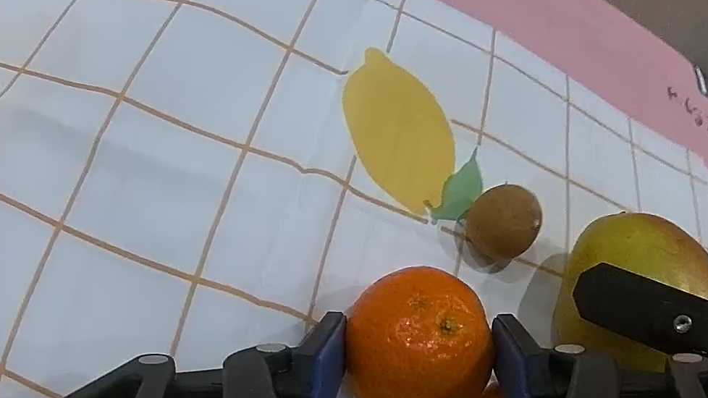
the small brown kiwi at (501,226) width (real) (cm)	2.9
